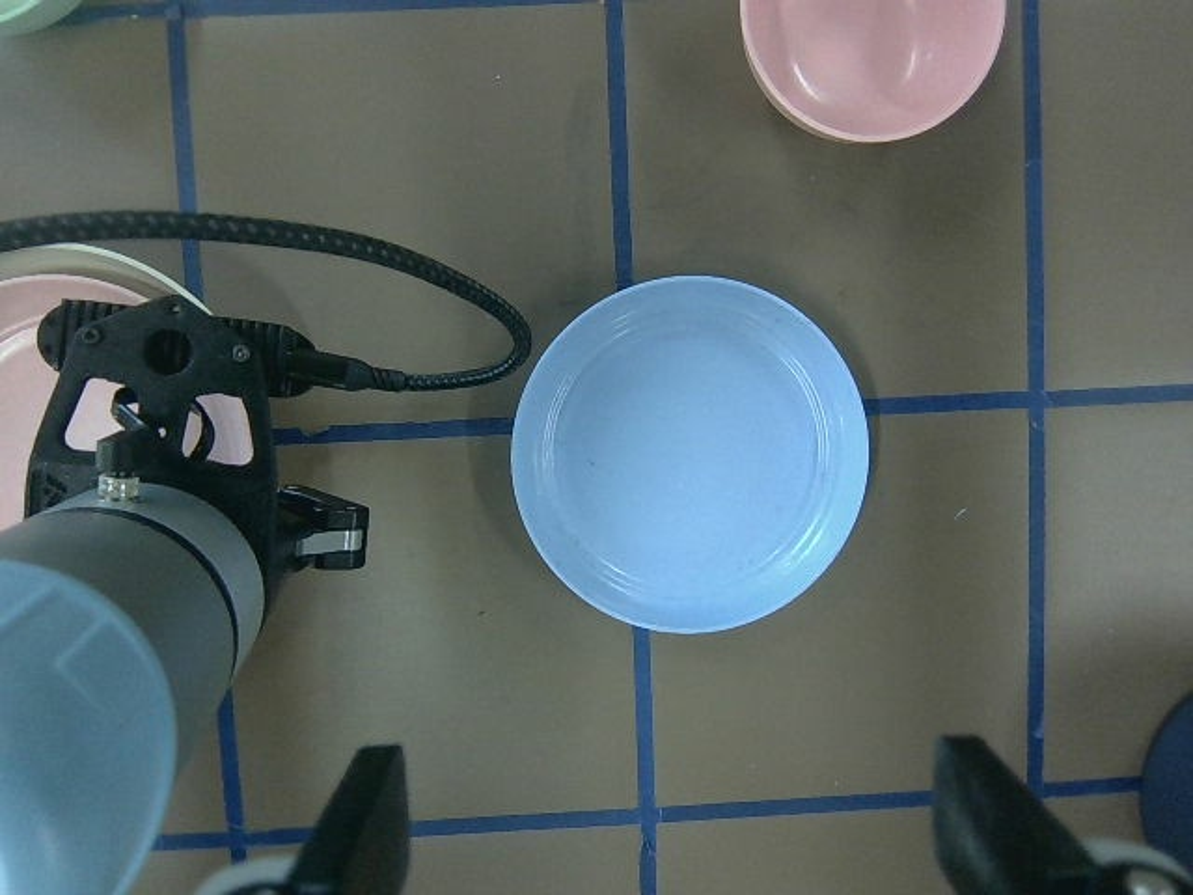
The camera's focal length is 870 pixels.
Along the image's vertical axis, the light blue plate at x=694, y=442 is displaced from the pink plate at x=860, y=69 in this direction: down.
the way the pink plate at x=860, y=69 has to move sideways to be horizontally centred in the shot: left.
